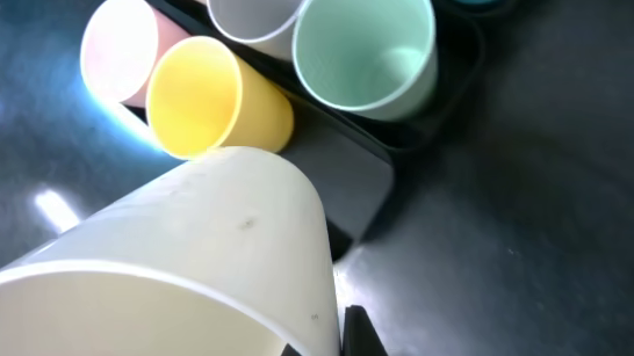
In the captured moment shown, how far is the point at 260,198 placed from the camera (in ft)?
0.321

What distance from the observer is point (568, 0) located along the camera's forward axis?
0.747 ft

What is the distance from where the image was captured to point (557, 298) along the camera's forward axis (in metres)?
0.220

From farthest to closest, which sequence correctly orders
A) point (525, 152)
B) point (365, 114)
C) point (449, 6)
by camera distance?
point (449, 6), point (525, 152), point (365, 114)

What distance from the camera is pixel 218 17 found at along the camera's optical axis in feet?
0.744

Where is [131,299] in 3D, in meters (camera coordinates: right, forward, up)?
(-0.051, 0.106, -0.034)

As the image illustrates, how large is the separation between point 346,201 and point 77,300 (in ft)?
0.661

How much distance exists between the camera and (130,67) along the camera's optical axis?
0.858 ft

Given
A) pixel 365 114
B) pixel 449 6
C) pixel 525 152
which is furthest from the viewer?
pixel 449 6

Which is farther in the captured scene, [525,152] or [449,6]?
[449,6]

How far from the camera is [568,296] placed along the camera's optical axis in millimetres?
218

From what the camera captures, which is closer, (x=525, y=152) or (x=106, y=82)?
(x=525, y=152)

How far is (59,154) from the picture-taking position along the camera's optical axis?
1.390 ft

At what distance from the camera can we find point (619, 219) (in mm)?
210

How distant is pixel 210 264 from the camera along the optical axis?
0.064 m

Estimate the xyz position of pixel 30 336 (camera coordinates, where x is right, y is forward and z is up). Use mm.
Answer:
(-64, 87, -36)

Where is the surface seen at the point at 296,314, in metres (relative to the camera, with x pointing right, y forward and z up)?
(-0.004, 0.068, -0.025)

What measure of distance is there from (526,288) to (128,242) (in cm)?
23.6

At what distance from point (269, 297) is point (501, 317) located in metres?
0.219

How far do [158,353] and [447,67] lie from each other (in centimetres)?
23.4

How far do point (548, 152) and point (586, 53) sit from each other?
6.2 centimetres

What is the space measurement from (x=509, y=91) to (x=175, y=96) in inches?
8.40

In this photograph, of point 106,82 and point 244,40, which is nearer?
point 244,40
